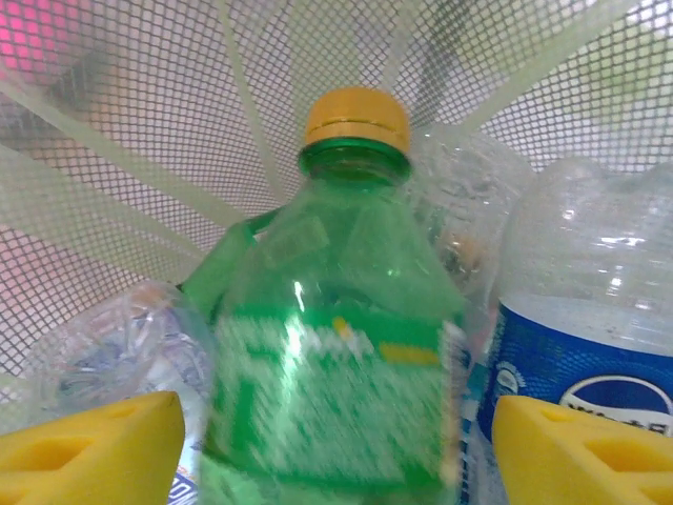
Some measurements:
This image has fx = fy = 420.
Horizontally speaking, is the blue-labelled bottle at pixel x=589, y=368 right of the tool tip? yes
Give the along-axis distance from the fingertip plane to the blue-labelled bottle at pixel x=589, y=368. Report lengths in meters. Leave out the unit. 0.016
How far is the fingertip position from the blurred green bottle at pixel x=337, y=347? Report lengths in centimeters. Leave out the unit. 2.5
